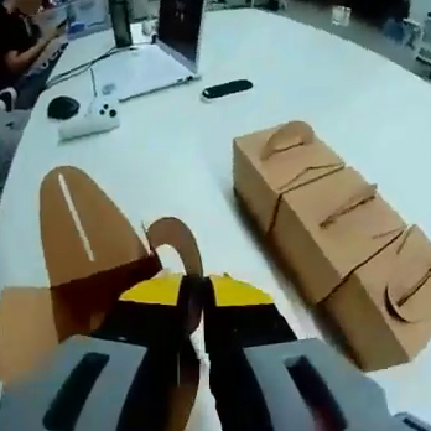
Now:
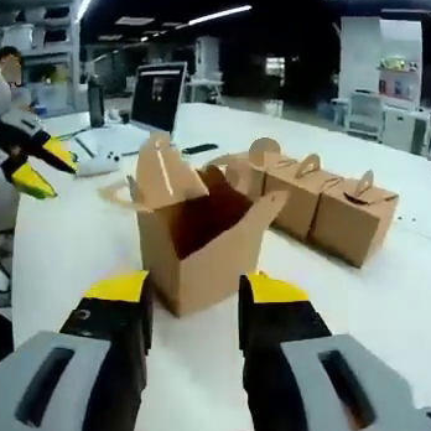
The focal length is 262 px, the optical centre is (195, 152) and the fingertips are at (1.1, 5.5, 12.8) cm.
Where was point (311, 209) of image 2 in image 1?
[331, 284]
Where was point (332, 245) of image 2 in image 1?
[347, 335]
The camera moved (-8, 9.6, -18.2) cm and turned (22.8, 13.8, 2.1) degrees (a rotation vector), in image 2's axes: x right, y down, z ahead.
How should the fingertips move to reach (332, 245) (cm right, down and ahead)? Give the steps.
In image 1: (347, 335)
Lens distortion: too large to triangulate
Depth by eye ≈ 30.8 cm
Right of the camera ≈ 18.9 cm
Down from the camera ≈ 12.8 cm
Offset = (right, down, depth) − fingertips = (18.9, 12.8, 30.8) − (1.1, 5.5, 12.8) = (17.8, 7.3, 18.0) cm
Would the fingertips close on that exact spot? no
